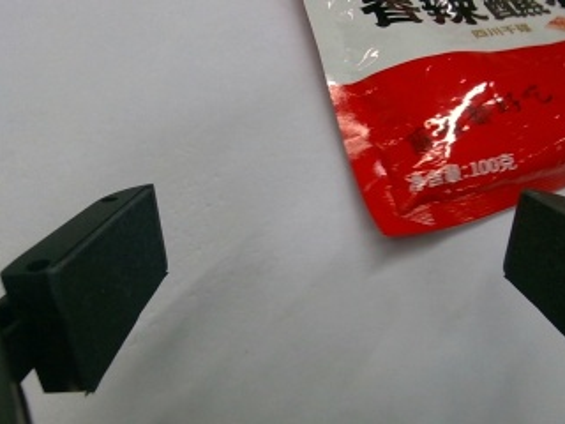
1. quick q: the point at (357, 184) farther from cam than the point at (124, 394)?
yep
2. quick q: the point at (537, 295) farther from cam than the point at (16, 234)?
nope
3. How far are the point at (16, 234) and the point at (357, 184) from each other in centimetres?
about 11.6 centimeters
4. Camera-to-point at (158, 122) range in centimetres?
about 15.0 centimeters
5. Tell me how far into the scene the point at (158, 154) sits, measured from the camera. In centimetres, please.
about 14.4 centimeters
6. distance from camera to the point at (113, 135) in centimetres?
about 14.8 centimeters
